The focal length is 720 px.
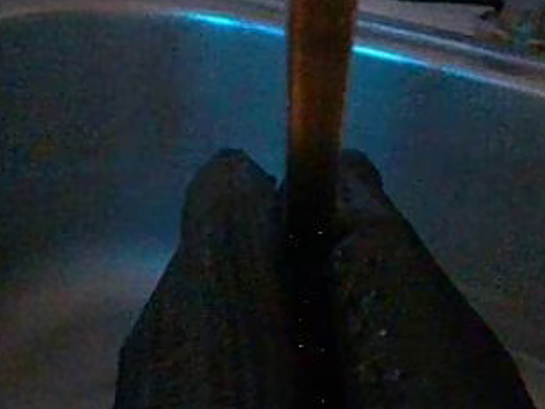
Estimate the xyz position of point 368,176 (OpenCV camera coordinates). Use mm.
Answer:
(12, -4, 87)

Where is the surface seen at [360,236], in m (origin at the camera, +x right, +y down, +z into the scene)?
(0.009, 0.003, 0.076)

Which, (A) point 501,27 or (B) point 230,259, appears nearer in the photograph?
(B) point 230,259

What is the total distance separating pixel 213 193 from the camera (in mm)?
82

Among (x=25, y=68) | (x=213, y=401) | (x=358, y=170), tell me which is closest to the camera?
(x=213, y=401)

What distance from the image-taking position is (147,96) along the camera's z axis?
373 mm

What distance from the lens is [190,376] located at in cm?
6.0

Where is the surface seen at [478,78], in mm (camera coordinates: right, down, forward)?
(98, -60, 338)

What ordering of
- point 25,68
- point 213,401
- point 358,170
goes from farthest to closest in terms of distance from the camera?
1. point 25,68
2. point 358,170
3. point 213,401

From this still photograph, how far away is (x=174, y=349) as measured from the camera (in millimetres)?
63

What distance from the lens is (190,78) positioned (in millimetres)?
371

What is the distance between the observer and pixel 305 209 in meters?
0.082

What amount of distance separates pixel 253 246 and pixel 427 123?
0.295 metres

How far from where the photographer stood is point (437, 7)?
0.388m

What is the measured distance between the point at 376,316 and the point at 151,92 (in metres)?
0.322

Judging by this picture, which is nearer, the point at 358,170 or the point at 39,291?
the point at 358,170

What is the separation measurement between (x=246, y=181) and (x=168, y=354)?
0.027 meters

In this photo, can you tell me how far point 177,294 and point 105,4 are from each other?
315mm

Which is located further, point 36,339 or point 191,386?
point 36,339

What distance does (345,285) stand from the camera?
7.1cm

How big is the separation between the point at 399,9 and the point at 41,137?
20.2 cm

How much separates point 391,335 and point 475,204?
0.310 metres

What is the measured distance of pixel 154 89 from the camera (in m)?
0.372
